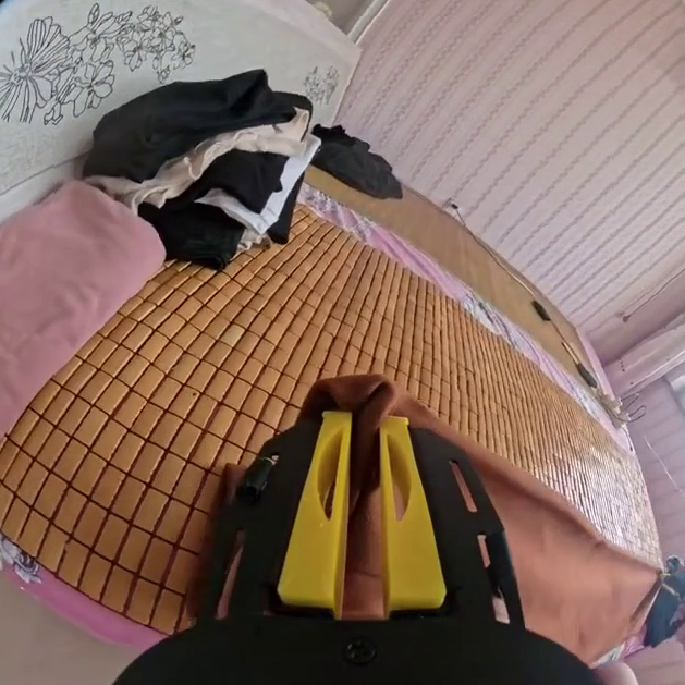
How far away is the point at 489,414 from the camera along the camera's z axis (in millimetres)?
648

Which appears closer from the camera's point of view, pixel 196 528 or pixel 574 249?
pixel 196 528

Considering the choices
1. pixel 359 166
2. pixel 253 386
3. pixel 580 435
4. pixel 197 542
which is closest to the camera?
pixel 197 542

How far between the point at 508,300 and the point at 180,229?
1367 mm

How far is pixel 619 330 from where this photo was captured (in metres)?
2.052

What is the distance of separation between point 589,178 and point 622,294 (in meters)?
1.025

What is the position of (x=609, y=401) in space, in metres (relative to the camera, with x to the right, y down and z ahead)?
(1.542, 0.258, 1.336)

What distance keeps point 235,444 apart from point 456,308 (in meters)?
0.791

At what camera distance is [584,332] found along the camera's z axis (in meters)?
2.191

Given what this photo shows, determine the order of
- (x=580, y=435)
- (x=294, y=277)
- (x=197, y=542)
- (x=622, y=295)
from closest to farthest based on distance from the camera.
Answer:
(x=197, y=542) < (x=294, y=277) < (x=580, y=435) < (x=622, y=295)

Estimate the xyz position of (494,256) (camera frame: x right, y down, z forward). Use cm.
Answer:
(95.6, -59.1, 182.0)

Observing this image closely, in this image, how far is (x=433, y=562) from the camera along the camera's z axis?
57mm

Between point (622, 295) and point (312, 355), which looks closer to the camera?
point (312, 355)

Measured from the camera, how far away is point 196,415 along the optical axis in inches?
13.70

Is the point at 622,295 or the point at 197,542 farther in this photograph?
the point at 622,295

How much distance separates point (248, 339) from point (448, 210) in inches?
74.99

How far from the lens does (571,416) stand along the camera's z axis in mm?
937

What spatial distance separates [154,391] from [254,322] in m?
0.194

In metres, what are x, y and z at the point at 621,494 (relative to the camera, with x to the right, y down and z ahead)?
(1.154, 0.563, 0.817)

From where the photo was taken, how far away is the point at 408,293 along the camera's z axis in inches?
32.43

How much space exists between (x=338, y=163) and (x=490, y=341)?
984mm

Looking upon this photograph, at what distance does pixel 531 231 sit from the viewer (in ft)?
6.154

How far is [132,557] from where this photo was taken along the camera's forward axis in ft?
0.694
